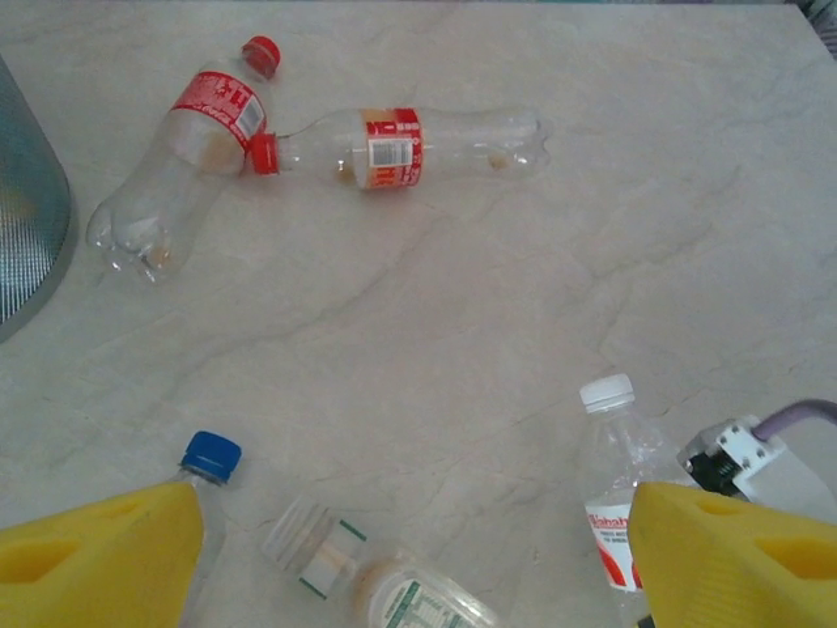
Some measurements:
Prompt: If a cloth is pulled across the picture starting from the right edge, which gets covered first: the blue-capped bottle @ (x=209, y=461) or the green-labelled bottle @ (x=379, y=582)?
Response: The green-labelled bottle.

Prompt: Would the blue-capped bottle @ (x=209, y=461) have to move rightward in the image to sit directly above or below the green-labelled bottle @ (x=379, y=582)?
Response: Yes.

